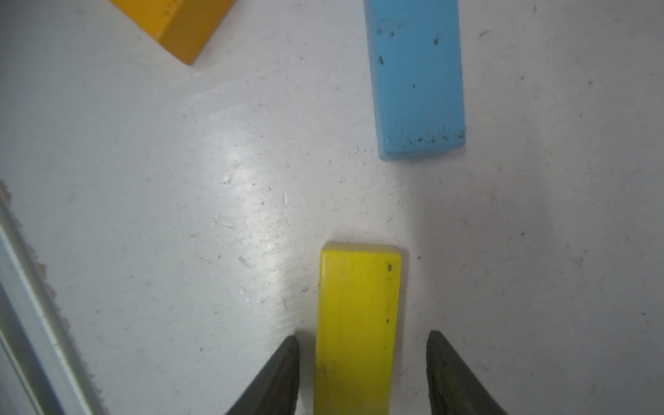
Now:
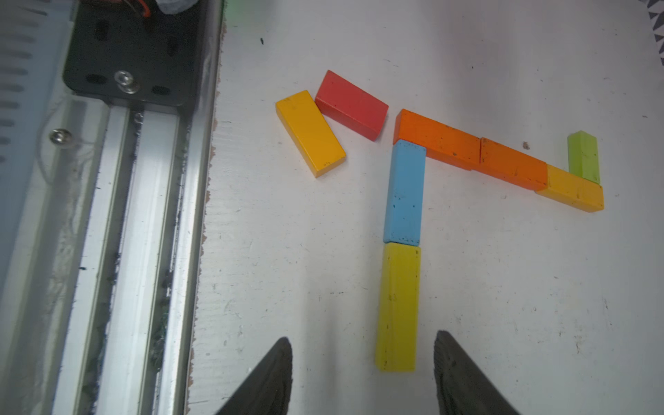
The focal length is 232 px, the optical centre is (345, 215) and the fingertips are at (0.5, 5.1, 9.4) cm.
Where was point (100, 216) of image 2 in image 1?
out of view
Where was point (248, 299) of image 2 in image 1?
[164, 341]
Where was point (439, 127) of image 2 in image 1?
out of view
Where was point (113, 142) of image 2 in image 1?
out of view
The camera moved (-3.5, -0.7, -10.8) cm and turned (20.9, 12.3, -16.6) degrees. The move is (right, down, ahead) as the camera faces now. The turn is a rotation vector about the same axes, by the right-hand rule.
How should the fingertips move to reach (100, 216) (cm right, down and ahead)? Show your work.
Match in image 1: out of view, so can't triangulate
Estimated depth ≈ 14.8 cm
Right of the camera = (x - centre x) * depth / focal length = (100 - 345) * 14.8 / 232 = -15.6 cm
Down from the camera = (y - centre y) * depth / focal length = (216 - 215) * 14.8 / 232 = 0.1 cm
Offset = (right, down, depth) - fingertips = (-15.6, 0.1, 14.8) - (0.5, 5.1, 9.4) = (-16.1, -5.0, 5.4) cm
Between the fingers? no
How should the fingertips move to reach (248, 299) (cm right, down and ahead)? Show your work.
Match in image 1: (164, 341)
Lens distortion: small
Corrected for the turn = (164, 341) rotated by (-20.9, -12.3, 16.6) degrees = (-97, 436)
Parallax in x = -97 - 248 = -345 px
Pixels from centre = -97 - 345 = -442 px
Depth = (focal length * move right - pixels from centre * move ahead) / parallax = (232 * (-3.5) - (-442) * (-10.8)) / (-345) = (-812 - 4773.6) / (-345) = -5585.6 / (-345) = 16.2 cm
Right of the camera ≈ -6.8 cm
Down from the camera ≈ 5.5 cm
Offset = (right, down, depth) - fingertips = (-6.8, 5.5, 16.2) - (0.5, 5.1, 9.4) = (-7.3, 0.4, 6.8) cm
Between the fingers? no
